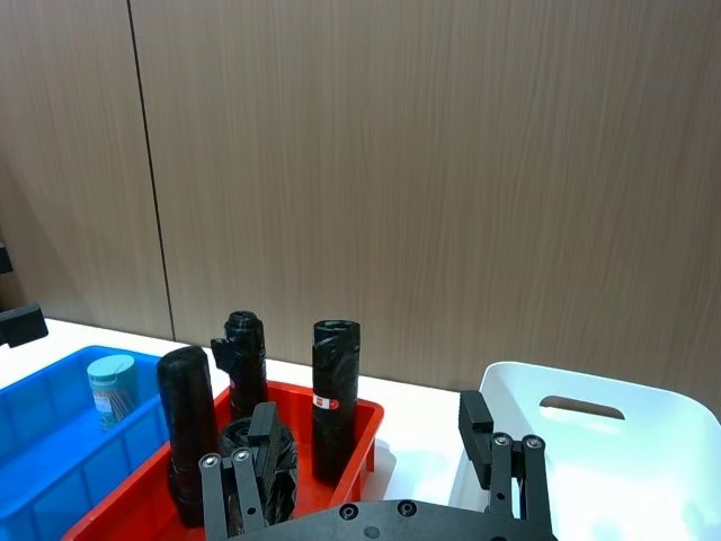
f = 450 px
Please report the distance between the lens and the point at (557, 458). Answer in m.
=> 0.471
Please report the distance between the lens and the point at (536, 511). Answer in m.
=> 0.116
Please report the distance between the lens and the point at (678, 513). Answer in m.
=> 0.404
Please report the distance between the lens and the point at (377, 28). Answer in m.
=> 0.510
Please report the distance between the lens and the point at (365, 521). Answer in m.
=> 0.103
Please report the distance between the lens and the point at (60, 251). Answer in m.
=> 0.755
